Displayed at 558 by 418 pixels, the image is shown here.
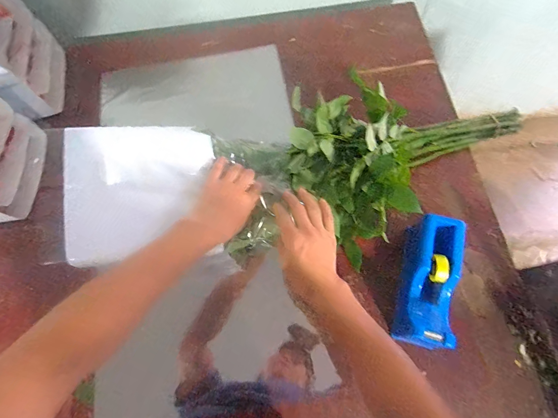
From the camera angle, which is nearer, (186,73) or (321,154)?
(321,154)

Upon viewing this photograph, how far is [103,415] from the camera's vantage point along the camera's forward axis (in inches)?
23.41

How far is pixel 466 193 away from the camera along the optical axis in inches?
23.79

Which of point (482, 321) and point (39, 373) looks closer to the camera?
point (39, 373)

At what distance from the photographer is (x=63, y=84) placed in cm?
75.4

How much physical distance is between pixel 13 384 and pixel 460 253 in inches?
21.69

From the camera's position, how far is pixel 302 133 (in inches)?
21.96

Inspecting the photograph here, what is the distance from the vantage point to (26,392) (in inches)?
10.61

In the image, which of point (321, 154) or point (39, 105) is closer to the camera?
point (321, 154)

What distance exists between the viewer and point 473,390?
0.504m

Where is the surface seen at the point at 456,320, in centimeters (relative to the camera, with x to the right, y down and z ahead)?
(31.4, 19.7, 56.5)

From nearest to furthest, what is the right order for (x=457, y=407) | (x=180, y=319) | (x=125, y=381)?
(x=457, y=407) < (x=125, y=381) < (x=180, y=319)

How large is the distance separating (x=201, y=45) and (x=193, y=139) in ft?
1.313

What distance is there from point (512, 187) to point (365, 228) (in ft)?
4.250

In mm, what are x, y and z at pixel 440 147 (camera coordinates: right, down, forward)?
(307, -117, 607)

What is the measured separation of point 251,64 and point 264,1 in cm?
32.7

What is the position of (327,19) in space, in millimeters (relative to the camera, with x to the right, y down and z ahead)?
(121, -476, 803)

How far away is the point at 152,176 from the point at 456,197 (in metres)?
0.545

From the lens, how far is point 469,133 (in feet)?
2.012

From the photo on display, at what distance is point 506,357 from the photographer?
0.513 metres

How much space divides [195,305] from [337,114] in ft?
1.673

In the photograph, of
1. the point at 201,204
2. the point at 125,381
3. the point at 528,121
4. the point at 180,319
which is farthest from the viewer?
the point at 528,121

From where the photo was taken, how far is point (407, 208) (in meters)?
0.503
